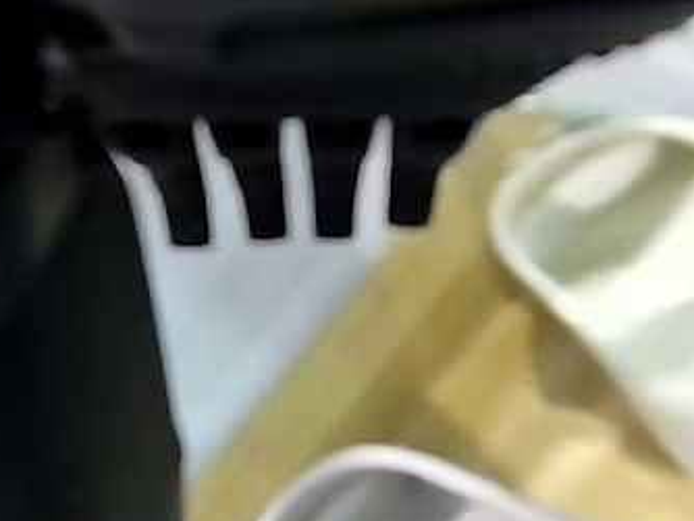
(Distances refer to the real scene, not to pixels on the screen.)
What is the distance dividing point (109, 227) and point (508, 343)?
0.302m

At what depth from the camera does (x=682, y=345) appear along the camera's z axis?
0.188 metres

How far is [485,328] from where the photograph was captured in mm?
359

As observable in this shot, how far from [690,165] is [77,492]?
226 millimetres

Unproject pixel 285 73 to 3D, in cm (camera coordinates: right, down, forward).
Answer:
(-0.6, -1.8, 5.9)

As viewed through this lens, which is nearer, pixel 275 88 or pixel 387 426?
pixel 275 88

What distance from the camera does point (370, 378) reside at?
0.361 meters

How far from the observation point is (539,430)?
0.901 ft

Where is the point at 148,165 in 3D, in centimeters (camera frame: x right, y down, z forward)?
(-3.1, -1.5, 9.4)

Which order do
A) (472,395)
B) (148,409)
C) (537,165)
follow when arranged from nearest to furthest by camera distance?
(148,409) → (537,165) → (472,395)

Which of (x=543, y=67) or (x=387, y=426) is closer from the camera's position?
(x=543, y=67)

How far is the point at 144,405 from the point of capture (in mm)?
80

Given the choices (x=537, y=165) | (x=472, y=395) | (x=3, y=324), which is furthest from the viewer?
(x=472, y=395)

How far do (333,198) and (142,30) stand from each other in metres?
0.067

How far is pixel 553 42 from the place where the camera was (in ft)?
0.186

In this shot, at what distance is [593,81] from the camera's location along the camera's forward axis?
378 millimetres

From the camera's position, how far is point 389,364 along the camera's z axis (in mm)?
361

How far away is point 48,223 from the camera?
0.202ft

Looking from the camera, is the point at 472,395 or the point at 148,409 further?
the point at 472,395

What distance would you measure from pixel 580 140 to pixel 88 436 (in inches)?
9.37

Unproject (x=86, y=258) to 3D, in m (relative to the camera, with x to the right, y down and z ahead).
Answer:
(-0.028, 0.000, 0.067)

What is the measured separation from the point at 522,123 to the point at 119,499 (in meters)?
0.322
